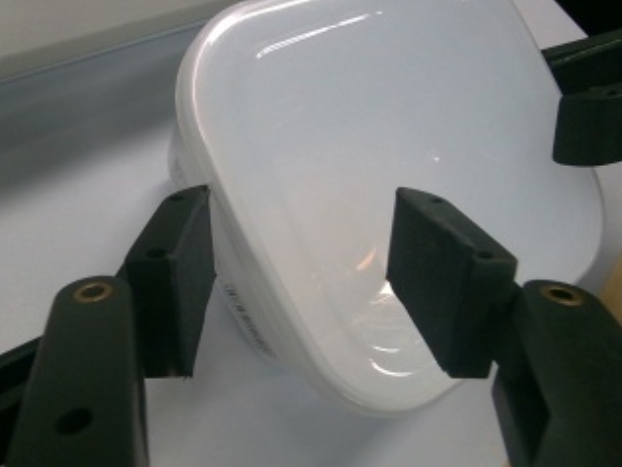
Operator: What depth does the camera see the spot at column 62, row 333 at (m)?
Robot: 0.060
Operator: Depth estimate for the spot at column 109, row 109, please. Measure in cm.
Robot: 16.9
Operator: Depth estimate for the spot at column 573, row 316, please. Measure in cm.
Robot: 6.9
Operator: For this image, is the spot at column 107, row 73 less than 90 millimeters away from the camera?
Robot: No
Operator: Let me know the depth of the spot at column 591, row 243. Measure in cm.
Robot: 19.1
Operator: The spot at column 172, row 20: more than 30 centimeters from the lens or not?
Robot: No
